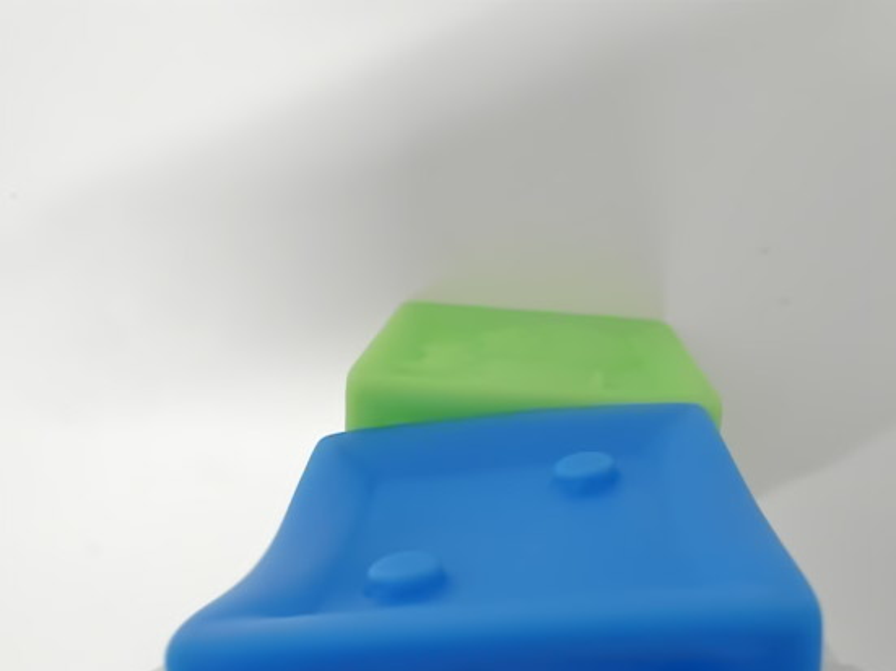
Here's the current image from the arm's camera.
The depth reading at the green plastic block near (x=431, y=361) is one hundred twenty-four millimetres.
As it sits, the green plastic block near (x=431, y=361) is fifty-two millimetres tall.
